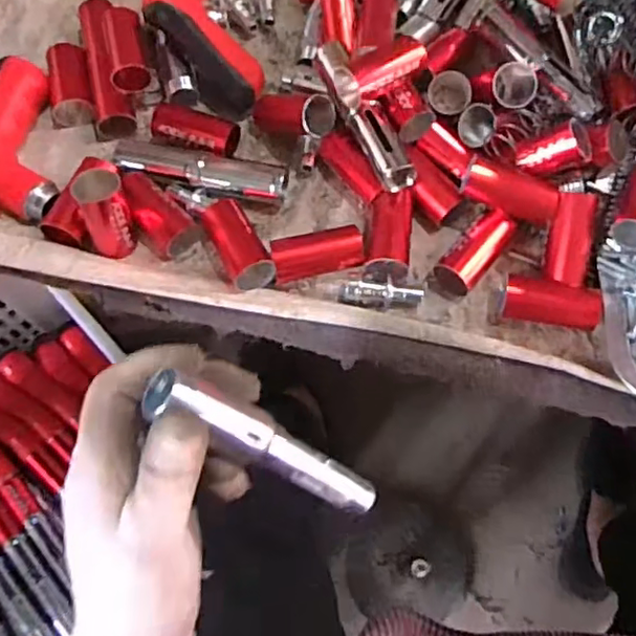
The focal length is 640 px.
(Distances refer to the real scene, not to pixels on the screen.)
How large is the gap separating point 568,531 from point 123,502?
81.6 centimetres

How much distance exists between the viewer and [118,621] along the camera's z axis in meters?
0.287

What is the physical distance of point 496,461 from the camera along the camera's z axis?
3.235ft

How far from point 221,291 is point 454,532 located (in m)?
0.658

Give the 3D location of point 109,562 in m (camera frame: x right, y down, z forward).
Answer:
(-0.084, 0.097, 0.282)

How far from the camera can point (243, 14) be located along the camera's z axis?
51.8 cm

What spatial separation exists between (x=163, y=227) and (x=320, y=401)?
563 millimetres

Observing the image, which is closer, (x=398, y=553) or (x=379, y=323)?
(x=379, y=323)

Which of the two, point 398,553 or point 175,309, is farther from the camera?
point 398,553

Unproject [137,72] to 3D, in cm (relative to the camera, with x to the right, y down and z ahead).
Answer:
(-13.2, -18.3, 45.9)

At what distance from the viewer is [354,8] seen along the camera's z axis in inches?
19.07

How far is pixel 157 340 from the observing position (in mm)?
918

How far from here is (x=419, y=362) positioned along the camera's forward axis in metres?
0.431

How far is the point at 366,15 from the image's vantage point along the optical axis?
0.475m

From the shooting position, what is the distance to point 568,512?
0.950 m

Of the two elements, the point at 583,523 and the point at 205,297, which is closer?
the point at 205,297

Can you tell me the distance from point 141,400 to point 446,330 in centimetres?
20.9

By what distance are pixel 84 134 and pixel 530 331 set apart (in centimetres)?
36.6

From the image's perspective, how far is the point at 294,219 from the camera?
46.2 cm

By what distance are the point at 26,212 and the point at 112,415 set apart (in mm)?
217

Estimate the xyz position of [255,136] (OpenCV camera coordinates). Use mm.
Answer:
(-49, -144, 490)
